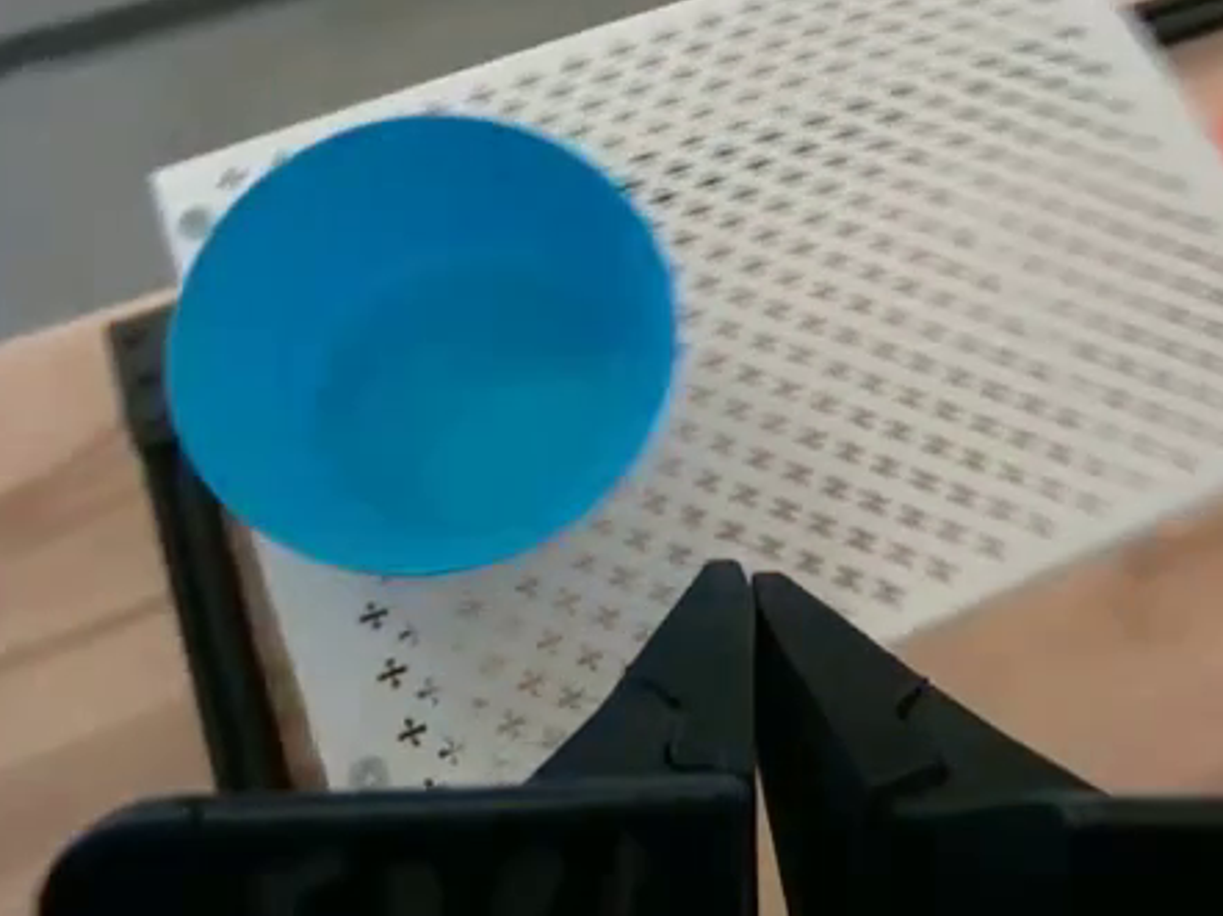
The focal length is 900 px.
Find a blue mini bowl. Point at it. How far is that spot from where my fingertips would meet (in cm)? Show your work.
Where the fingertips would meet: at (760, 607), depth ~ 11.0 cm
Blue mini bowl: at (421, 347), depth ~ 24.9 cm
Ahead = object depth - fingertip depth = 24.9 - 11.0 = 13.9 cm
Right of the fingertips ~ -8.1 cm
Down from the fingertips ~ -4.8 cm
Distance = sqrt(ahead**2 + right**2 + down**2) = sqrt(13.9**2 + (-8.1)**2 + (-4.8)**2) = 16.8 cm
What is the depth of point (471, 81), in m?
0.286
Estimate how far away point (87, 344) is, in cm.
39.8
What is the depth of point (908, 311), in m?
0.267
